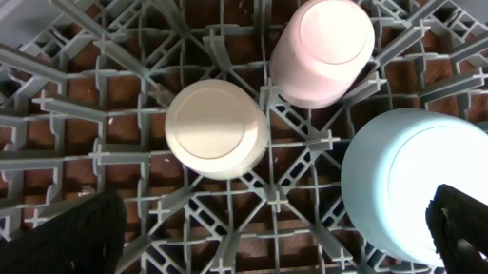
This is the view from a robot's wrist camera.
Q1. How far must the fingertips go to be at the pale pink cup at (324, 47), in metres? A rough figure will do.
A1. 0.13

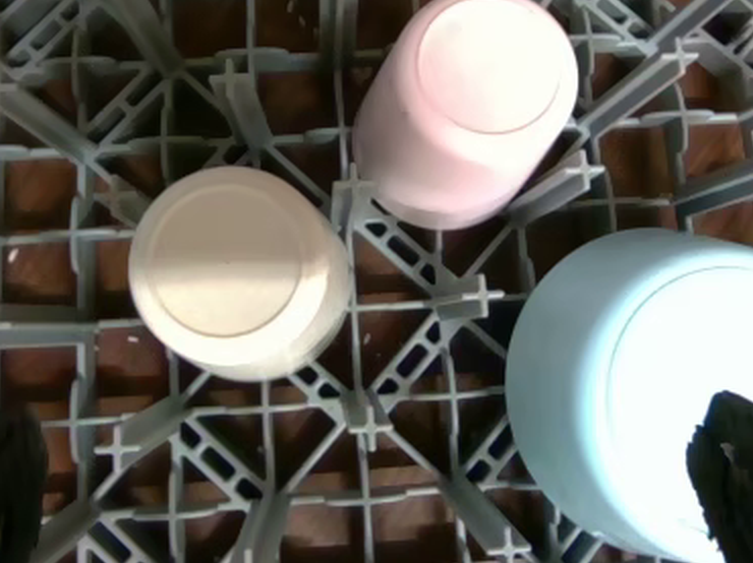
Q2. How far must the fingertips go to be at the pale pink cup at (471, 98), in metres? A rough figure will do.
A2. 0.13

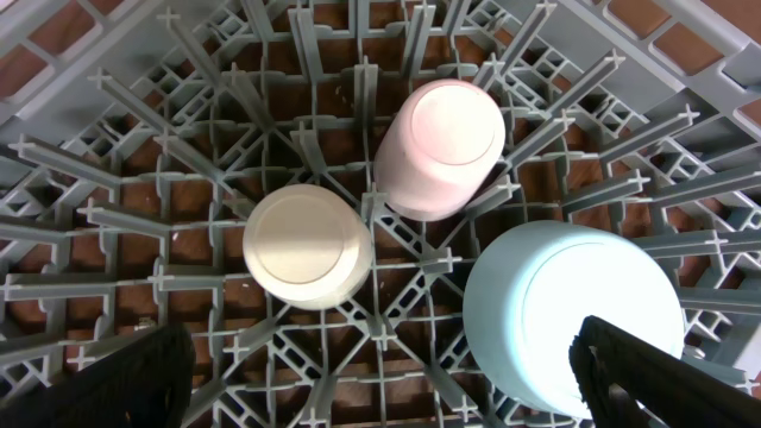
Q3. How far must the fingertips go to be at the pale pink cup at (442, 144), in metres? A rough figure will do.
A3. 0.13

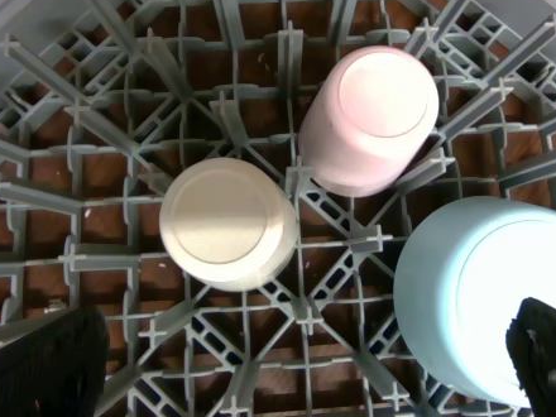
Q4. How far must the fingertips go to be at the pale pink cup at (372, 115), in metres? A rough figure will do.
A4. 0.13

